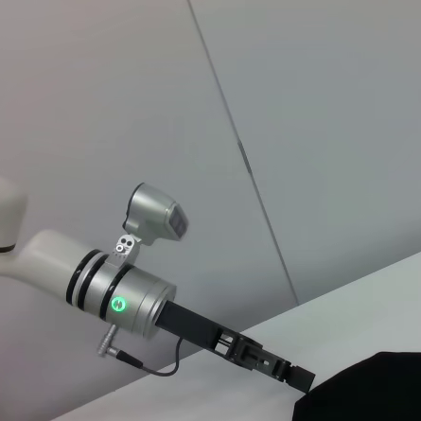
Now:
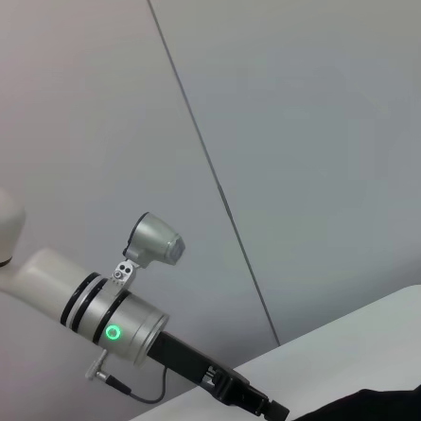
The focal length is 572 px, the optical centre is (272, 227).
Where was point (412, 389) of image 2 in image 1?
out of view
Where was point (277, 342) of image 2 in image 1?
[296, 303]
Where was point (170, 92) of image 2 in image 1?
[188, 47]
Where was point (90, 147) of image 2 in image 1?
[107, 105]
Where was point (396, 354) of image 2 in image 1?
[419, 316]
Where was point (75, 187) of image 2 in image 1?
[92, 147]
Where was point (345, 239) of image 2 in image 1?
[367, 200]
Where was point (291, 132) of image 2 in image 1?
[313, 89]
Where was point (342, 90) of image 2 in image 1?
[367, 43]
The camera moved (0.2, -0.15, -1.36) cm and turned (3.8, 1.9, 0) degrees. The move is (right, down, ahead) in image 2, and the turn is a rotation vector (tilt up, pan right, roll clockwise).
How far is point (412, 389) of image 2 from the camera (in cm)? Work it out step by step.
In image 1: out of view, so can't triangulate
Depth by eye ≈ 57.2 cm
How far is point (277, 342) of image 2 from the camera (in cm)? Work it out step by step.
In image 1: (296, 303)
Lens distortion: small
Corrected for the turn = (296, 303) rotated by (-3.8, -1.9, 0) degrees = (277, 342)
Shift in x = 277 - 277 = 0 px, too small to triangulate
Depth by eye ≈ 83.8 cm
